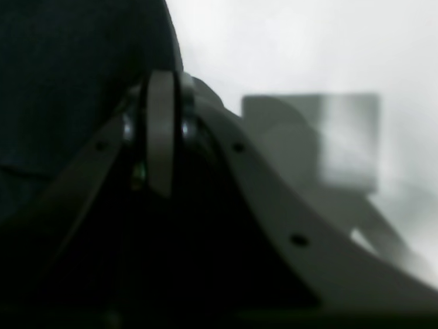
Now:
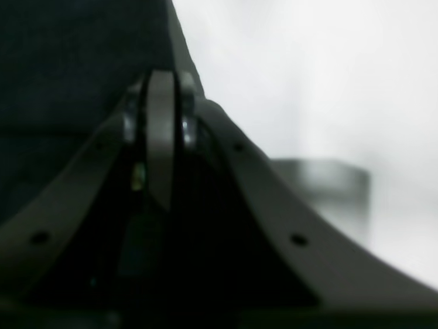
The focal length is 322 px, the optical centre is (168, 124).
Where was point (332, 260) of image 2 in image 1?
on the gripper
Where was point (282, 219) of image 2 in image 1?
on the gripper
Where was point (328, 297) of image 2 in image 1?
on the gripper
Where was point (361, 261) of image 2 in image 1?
on the gripper
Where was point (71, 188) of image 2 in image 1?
on the gripper
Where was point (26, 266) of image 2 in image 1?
on the gripper
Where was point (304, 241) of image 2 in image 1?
on the gripper
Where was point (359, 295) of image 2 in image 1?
on the gripper
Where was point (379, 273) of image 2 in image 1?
on the gripper
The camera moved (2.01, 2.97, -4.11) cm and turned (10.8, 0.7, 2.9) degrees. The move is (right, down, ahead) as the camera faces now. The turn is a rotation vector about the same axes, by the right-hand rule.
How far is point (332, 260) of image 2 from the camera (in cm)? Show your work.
Same point in image 1: it moves with the camera, so can't triangulate
Estimated depth: about 5.2 cm
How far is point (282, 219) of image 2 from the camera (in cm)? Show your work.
Same point in image 1: it moves with the camera, so can't triangulate
Estimated depth: about 6.1 cm
